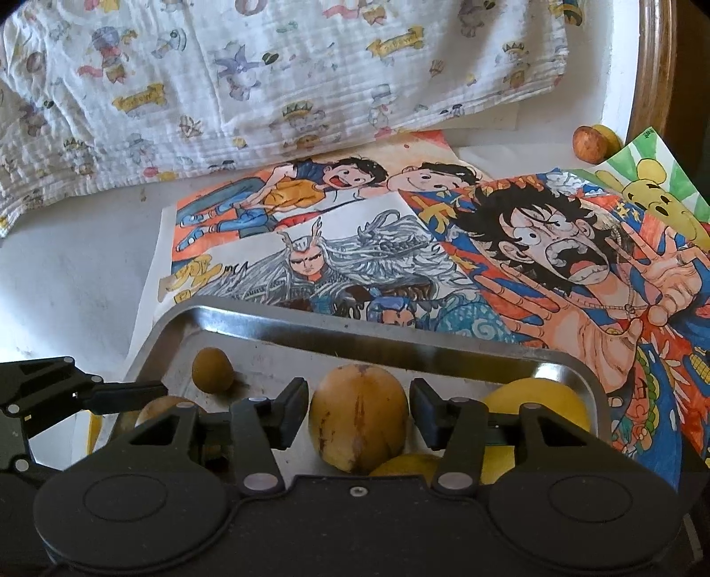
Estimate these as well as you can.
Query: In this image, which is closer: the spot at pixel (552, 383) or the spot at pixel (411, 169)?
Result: the spot at pixel (552, 383)
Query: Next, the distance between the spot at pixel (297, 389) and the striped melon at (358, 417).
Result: approximately 2.8 centimetres
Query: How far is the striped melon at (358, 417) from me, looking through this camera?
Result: approximately 13.2 centimetres
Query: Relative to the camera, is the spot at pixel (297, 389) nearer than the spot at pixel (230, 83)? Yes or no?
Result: yes
